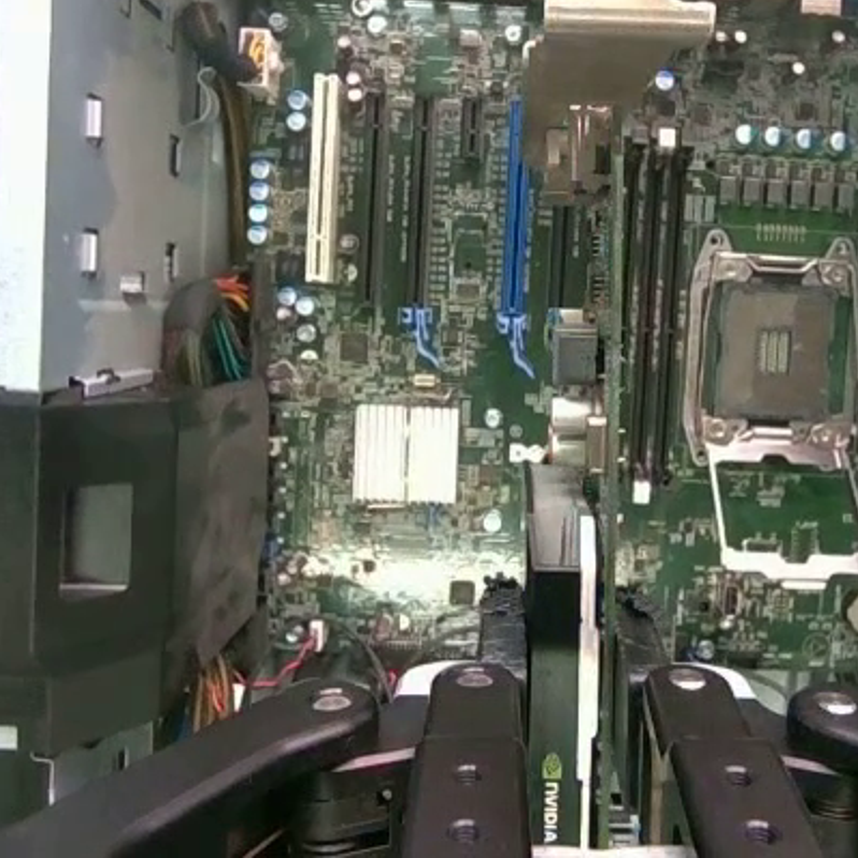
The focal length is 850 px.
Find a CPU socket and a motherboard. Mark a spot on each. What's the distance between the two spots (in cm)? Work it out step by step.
CPU socket: pixel (773, 347), depth ≈ 37.0 cm
Motherboard: pixel (768, 250), depth ≈ 36.9 cm
Gap across the image ≈ 4.2 cm
Depth gap = 37.0 - 36.9 = 0.1 cm
Total distance = sqrt(gap across the image^2 + depth gap^2) = sqrt(4.2^2 + 0.1^2) = 4.2 cm
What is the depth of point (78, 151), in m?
0.23
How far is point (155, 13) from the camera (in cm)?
28.0
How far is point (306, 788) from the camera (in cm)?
9.1
